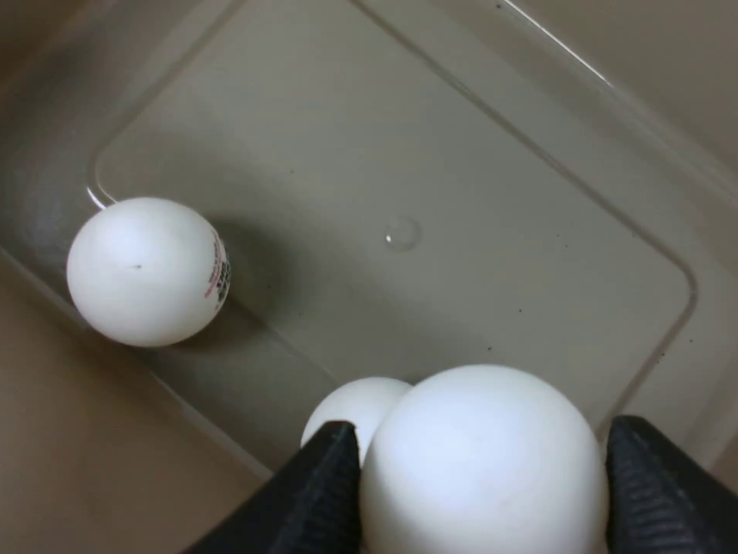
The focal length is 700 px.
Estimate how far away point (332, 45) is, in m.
0.221
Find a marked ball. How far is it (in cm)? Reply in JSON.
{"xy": [144, 268], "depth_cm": 17.7}
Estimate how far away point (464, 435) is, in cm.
10.1
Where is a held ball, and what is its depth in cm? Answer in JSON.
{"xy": [483, 462], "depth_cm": 9.8}
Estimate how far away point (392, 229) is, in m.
0.217
